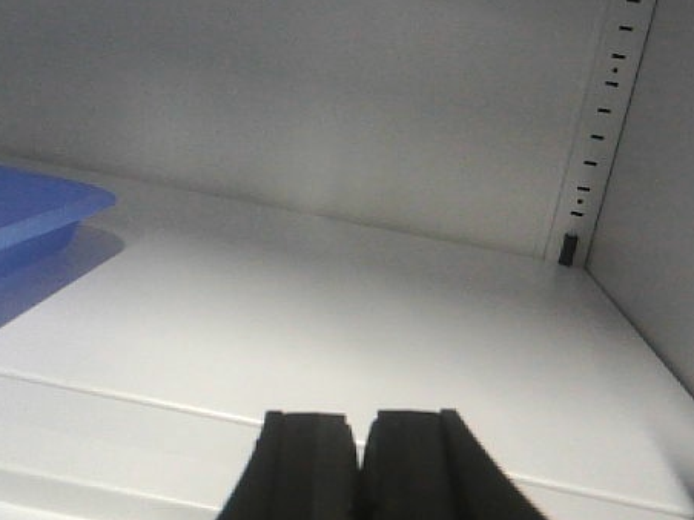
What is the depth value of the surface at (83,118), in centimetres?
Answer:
59.4 cm.
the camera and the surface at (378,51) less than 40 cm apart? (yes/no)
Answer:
No.
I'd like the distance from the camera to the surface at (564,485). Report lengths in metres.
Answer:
0.245 m.
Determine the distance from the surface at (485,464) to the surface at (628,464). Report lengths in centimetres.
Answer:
19.0 cm.
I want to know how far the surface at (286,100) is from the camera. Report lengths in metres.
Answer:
0.576 m.
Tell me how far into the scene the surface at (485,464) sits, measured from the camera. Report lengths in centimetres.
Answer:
9.9 cm.
